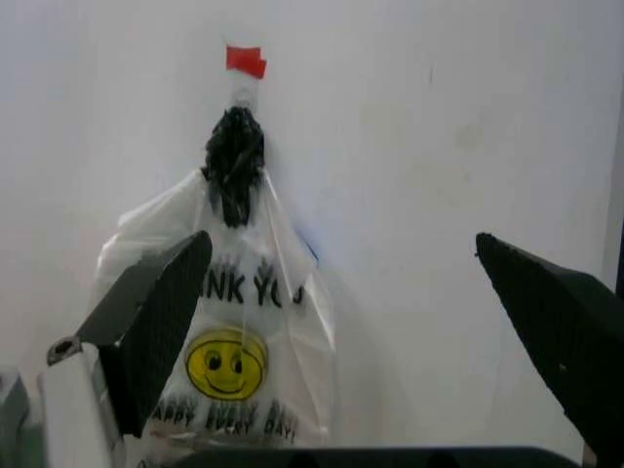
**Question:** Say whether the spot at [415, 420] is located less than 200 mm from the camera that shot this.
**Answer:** no

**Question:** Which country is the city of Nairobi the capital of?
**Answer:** Nairobi is the capital of Kenya.

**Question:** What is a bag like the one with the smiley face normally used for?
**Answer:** It is normally used for carrying shopping or takeaway food.

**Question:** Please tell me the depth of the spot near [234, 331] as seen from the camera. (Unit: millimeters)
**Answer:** 434 mm

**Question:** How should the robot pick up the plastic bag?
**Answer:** It should grip the gathered top gently and lift slowly so the thin plastic doesn't tear.

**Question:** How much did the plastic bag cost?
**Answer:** I can't tell its price from the photo.

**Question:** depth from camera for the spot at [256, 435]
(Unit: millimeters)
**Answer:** 433 mm

